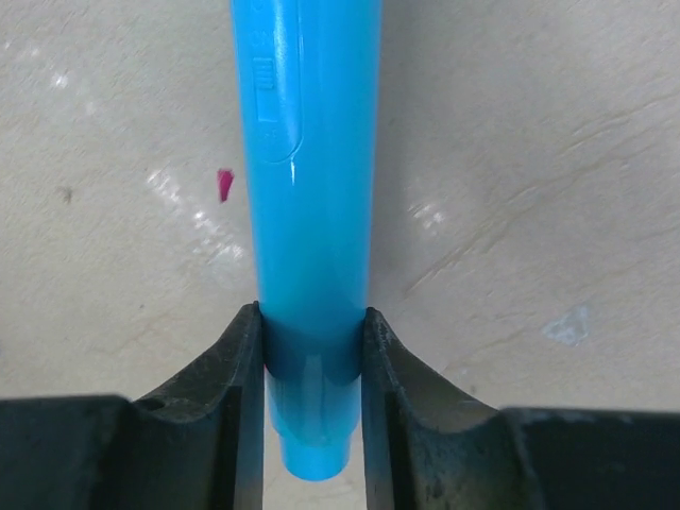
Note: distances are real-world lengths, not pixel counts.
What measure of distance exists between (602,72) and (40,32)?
166 mm

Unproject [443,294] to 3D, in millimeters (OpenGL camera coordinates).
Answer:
(37, -15, -169)

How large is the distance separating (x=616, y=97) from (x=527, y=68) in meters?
0.028

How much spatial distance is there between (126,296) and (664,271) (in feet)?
0.639

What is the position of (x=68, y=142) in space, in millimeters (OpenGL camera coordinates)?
(-90, 37, -148)

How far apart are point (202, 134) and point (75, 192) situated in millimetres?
51

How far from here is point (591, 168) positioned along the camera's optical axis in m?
0.148

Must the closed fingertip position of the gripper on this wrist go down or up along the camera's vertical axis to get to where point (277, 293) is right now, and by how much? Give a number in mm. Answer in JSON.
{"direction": "up", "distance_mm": 18}

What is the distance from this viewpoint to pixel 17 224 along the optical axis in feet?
0.528

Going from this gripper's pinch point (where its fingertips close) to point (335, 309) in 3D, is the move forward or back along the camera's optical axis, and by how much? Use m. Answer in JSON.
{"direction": "back", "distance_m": 0.022}

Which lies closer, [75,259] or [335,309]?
[335,309]

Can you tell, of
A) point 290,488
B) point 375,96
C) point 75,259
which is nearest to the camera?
point 375,96

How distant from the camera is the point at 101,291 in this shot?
0.565 feet

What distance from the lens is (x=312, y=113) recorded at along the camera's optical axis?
3.94 inches

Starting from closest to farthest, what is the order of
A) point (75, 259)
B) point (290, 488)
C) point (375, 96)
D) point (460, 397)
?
point (460, 397) → point (375, 96) → point (75, 259) → point (290, 488)

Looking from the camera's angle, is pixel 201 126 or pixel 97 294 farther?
pixel 97 294

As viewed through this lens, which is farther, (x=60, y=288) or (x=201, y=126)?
(x=60, y=288)

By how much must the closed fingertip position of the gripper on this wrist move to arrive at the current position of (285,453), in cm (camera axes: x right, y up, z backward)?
(-1.1, -4.0, -1.0)

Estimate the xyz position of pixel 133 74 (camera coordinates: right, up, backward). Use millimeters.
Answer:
(-63, 55, -138)

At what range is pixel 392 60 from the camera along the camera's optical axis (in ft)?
0.445

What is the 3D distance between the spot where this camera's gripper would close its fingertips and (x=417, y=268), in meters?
0.046

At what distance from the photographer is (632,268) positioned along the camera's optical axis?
0.535ft

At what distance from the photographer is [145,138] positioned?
5.77 inches

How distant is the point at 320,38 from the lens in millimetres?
94

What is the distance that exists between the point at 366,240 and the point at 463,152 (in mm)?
48

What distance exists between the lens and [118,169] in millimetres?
151

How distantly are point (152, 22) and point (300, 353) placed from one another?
10.5 cm
